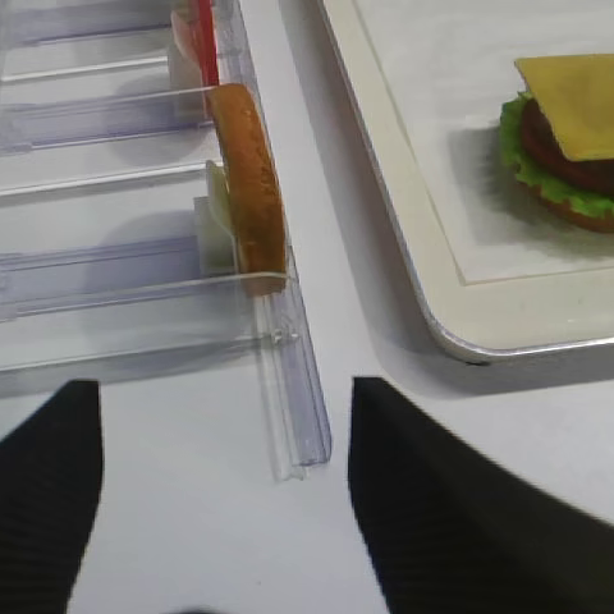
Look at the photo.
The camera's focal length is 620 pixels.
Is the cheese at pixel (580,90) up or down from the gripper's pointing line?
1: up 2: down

1

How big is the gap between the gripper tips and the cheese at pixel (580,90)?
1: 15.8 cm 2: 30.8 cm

2

